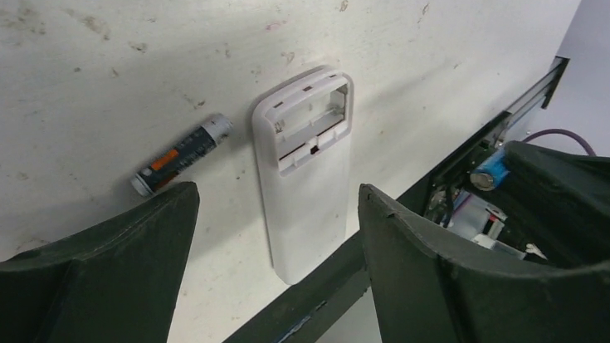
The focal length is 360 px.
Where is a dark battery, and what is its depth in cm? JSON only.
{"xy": [196, 145], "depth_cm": 13.5}
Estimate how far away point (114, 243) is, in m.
0.082
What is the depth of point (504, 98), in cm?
43.1
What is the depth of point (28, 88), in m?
0.095
